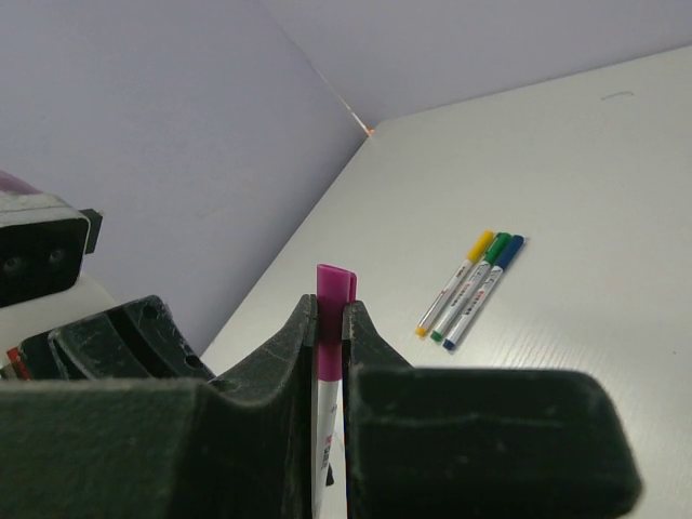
How much depth separates the point at 66,243 from the point at 668,88, in m?
0.262
I'd like the distance from the camera to the point at 637,256. Measure in m.
0.354
whats closer to the camera the point at 200,289 or the point at 676,146
point at 676,146
the point at 223,133 vs the point at 610,134, which is further away
point at 223,133
Tell me how far it is between the point at 66,243 and the point at 200,289. Measure in m.
0.620
If you stretched a string from the point at 668,88 straight to the point at 637,256, how long would it be, in m?
0.228
